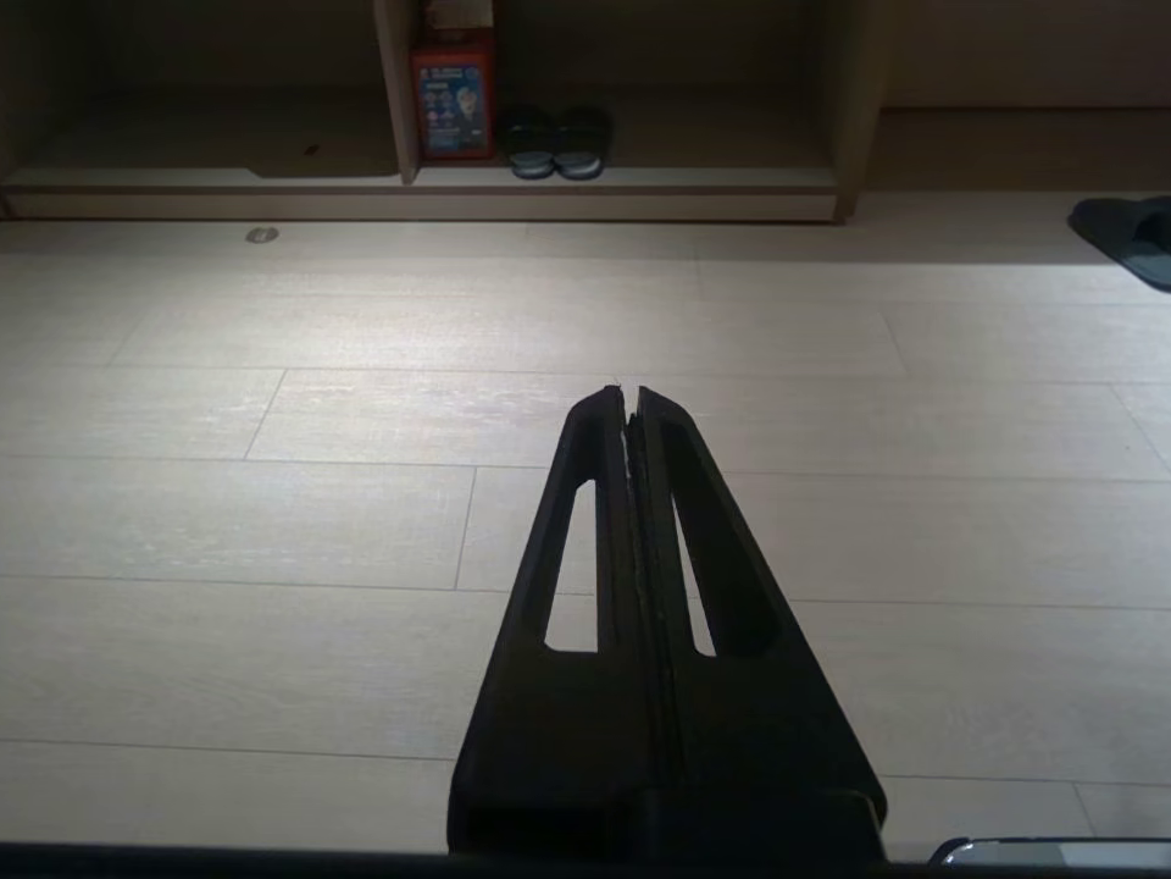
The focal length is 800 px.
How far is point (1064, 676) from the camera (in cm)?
80.8
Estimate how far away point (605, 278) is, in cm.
136.0
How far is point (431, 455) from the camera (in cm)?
106.8
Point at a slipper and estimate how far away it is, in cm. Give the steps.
Position in the image: (1121, 224)
Edges: (1121, 265), (1162, 206)
Apparent span = √((1162 - 1121)² + (265 - 206)²) = 72 px
True span ≈ 12.3 cm
Depth = focal length × true span / apparent span = 800 × 12.3 / 72 = 136.7 cm
